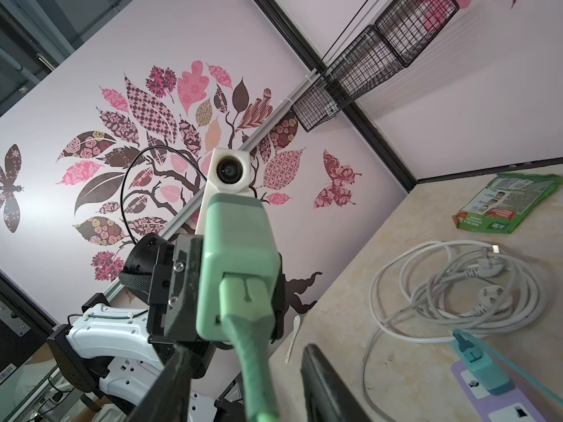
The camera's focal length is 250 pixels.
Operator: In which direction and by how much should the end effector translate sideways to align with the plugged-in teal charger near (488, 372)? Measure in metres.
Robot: 0.262 m right.
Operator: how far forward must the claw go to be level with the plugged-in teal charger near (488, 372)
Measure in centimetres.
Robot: 10.7 cm.
